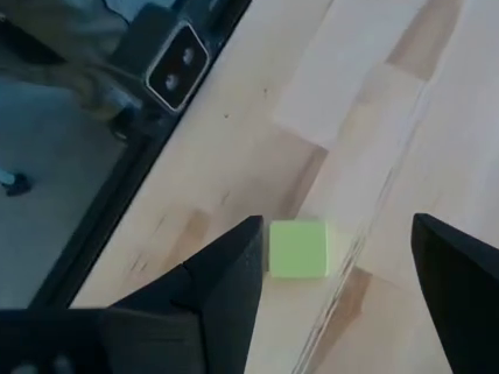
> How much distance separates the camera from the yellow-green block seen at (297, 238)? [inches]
7.8 in
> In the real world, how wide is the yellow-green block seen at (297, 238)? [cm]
3.0 cm
